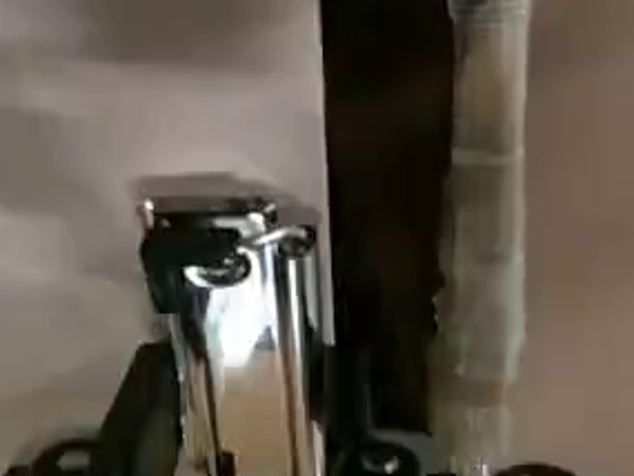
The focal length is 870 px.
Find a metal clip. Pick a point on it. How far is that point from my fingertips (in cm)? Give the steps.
Where the fingertips would meet: at (254, 392), depth ≈ 15.6 cm
Metal clip: at (234, 272), depth ≈ 13.6 cm
Ahead = object depth − fingertip depth = 13.6 − 15.6 = -2.0 cm
Right of the fingertips ≈ -0.2 cm
Down from the fingertips ≈ -2.6 cm
Straight-line distance = √(ahead² + right² + down²) = √((-2.0)² + (-0.2)² + (-2.6)²) = 3.3 cm
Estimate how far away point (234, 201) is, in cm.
14.2
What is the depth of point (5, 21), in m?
0.143
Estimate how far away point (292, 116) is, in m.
0.144
